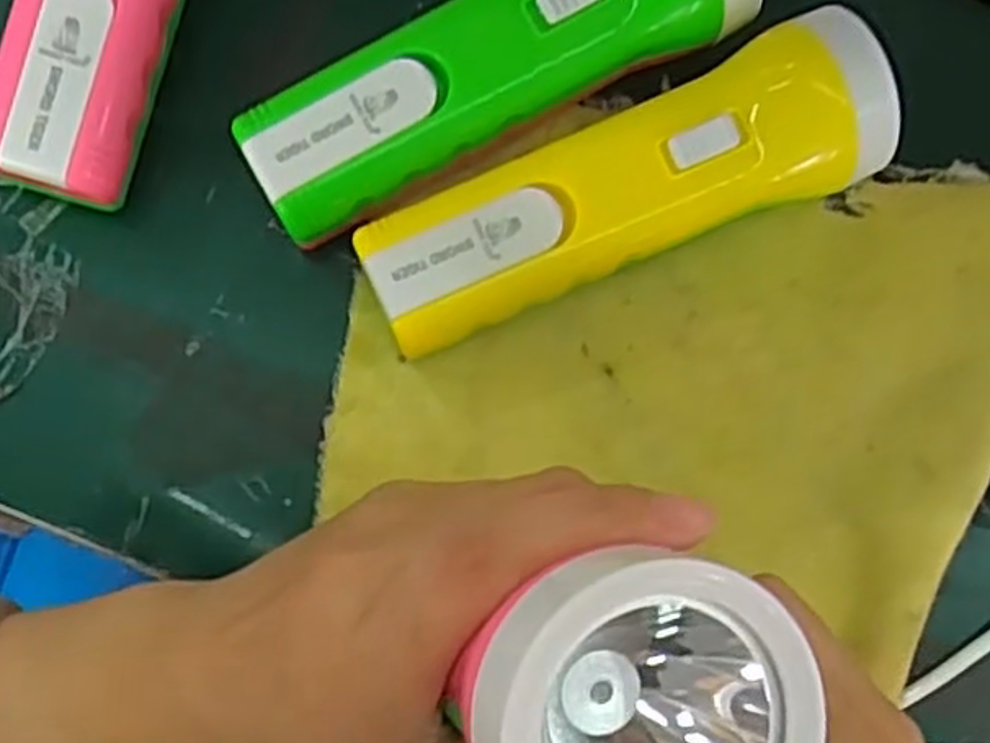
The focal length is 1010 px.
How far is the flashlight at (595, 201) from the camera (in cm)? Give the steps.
Endpoints: (385, 315), (893, 68)
True span ≈ 17.2 cm
Span in the image = √((893 − 385)² + (315 − 68)²) = 565 px
Depth = focal length × true span / span in the image = 1010 × 17.2 / 565 = 30.7 cm
